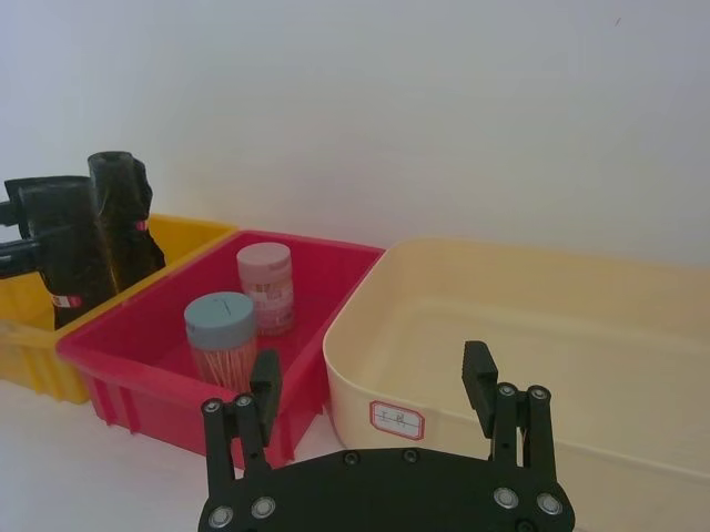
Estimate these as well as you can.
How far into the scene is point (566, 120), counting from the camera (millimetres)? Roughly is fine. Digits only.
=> 405
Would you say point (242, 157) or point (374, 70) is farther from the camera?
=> point (242, 157)
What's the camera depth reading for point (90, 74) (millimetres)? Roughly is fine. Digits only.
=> 563
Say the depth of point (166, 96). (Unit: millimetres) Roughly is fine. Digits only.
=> 540
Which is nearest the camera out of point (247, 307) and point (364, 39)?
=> point (247, 307)
